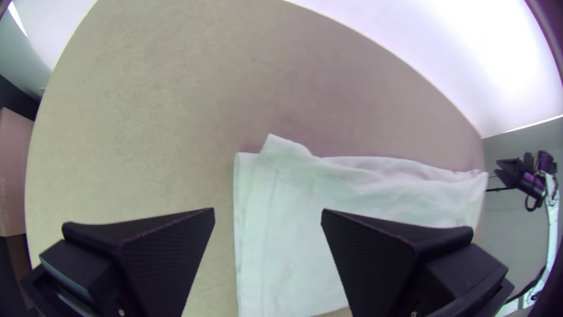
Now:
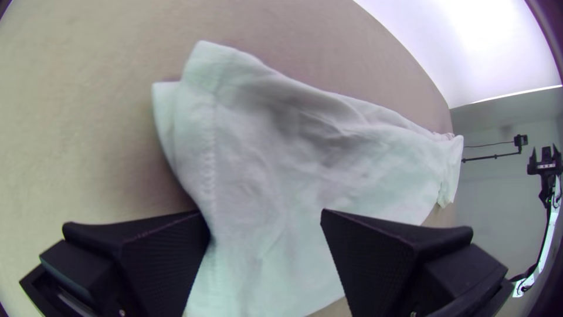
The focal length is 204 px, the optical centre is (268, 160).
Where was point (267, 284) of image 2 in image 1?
[298, 286]
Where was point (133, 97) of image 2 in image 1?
[221, 162]
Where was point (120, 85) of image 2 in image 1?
[211, 152]
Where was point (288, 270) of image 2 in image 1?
[313, 279]
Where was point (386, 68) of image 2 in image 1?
[413, 118]
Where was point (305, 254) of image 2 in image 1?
[327, 269]
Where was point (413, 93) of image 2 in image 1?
[440, 134]
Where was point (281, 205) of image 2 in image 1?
[314, 235]
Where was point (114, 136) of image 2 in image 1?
[209, 187]
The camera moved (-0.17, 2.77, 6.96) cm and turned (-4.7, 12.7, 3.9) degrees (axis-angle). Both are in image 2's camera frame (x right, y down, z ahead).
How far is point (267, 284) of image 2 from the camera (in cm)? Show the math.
In image 1: (298, 286)
Lens distortion: too large to triangulate
Depth by eye ≈ 12.1 cm
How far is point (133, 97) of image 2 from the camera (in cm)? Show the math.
In image 1: (221, 162)
Lens distortion: too large to triangulate
Depth by eye ≈ 9.4 cm
